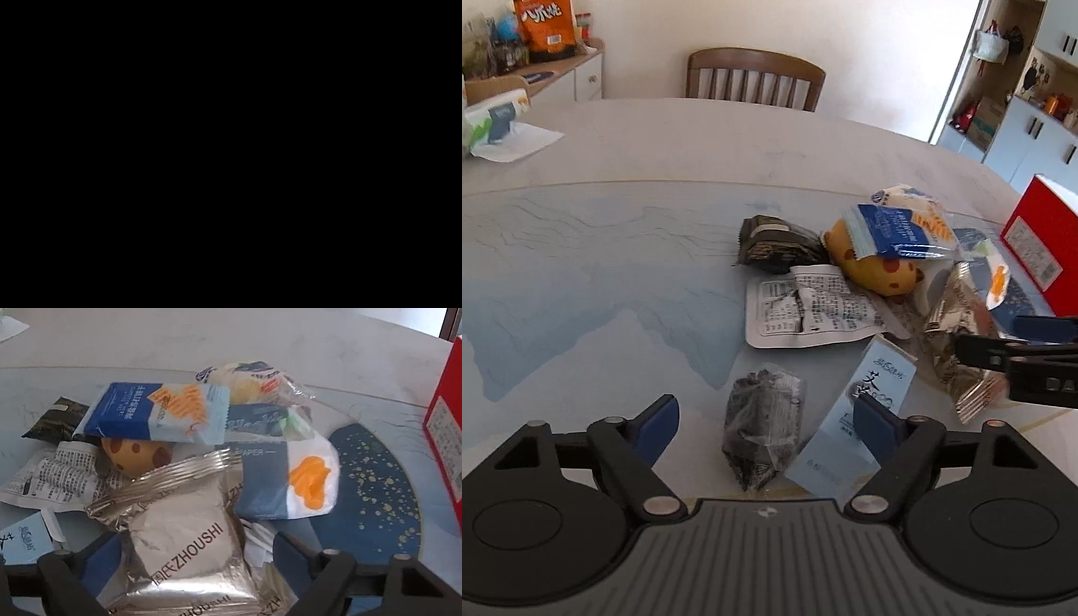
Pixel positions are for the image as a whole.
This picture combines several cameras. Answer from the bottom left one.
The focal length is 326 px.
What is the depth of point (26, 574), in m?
0.077
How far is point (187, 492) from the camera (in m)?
0.176
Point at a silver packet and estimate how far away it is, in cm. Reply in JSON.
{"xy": [189, 546], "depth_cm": 15.9}
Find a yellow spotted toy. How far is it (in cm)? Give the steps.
Position in the image: (136, 455)
Edges: (108, 458), (171, 461)
Size in the image = √((171 − 108)² + (461 − 458)²) = 63 px
Physical size ≈ 4.1 cm
Depth = focal length × physical size ÷ size in the image = 326 × 4.1 ÷ 63 = 21.2 cm
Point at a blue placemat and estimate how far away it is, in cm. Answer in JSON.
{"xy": [381, 495], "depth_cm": 22.3}
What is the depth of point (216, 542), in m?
0.163
